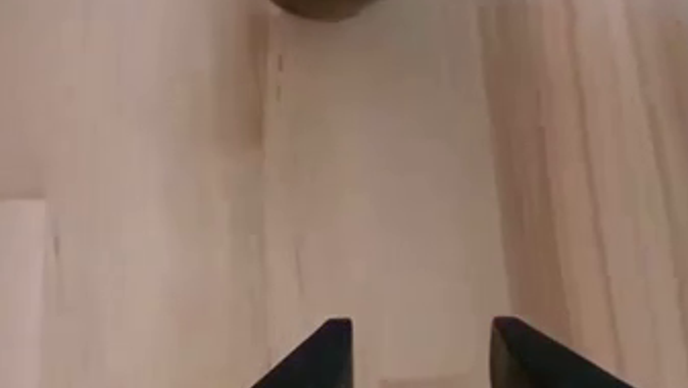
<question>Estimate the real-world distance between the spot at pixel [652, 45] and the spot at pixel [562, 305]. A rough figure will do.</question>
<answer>It comes to 154 millimeters.</answer>
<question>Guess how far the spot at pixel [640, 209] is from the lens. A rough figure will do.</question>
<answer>The spot at pixel [640, 209] sits about 327 millimeters away.</answer>
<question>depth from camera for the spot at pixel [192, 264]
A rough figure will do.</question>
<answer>Estimated at 286 millimeters.</answer>
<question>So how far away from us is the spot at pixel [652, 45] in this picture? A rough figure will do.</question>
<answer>The spot at pixel [652, 45] sits about 355 millimeters away.</answer>
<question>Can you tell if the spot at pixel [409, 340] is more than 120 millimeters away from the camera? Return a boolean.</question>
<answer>true</answer>
